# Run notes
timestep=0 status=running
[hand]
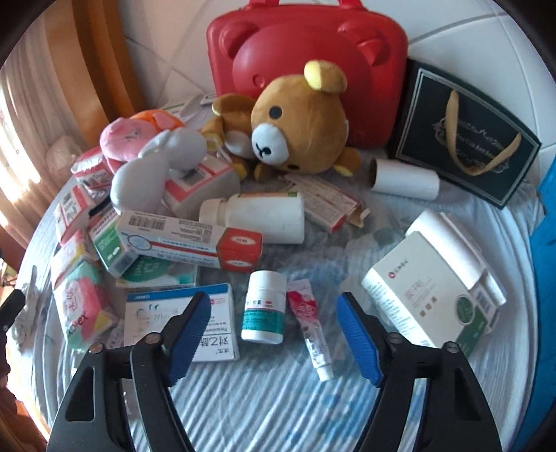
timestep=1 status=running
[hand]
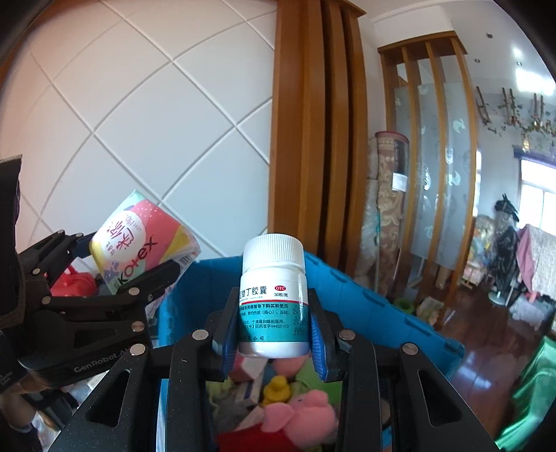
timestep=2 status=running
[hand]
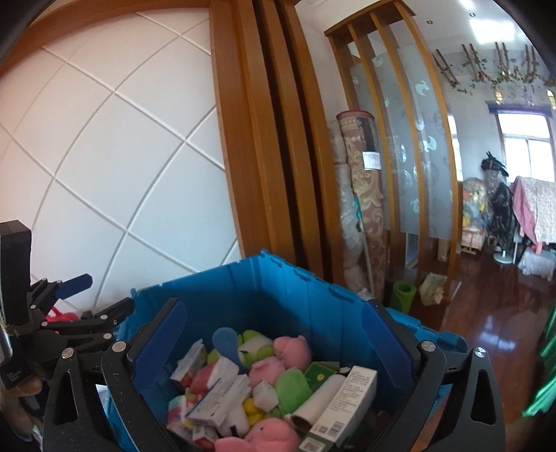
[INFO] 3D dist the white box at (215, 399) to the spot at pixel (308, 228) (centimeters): 75.4
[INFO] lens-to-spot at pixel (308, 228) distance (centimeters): 91.1
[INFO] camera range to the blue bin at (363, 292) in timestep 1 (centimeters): 41.5
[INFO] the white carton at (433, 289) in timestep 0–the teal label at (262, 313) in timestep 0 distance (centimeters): 15.5
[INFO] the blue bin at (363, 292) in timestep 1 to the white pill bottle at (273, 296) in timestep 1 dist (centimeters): 37.9
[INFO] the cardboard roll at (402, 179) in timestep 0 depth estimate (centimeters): 23.1
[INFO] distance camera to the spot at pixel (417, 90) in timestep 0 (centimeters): 18.9
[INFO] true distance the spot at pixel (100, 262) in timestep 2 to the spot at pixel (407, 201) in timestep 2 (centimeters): 158.3
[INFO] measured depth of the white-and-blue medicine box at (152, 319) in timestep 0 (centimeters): 17.3
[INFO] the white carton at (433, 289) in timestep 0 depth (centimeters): 15.1
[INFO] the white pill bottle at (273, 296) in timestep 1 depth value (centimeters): 9.9
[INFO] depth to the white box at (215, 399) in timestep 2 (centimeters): 26.4
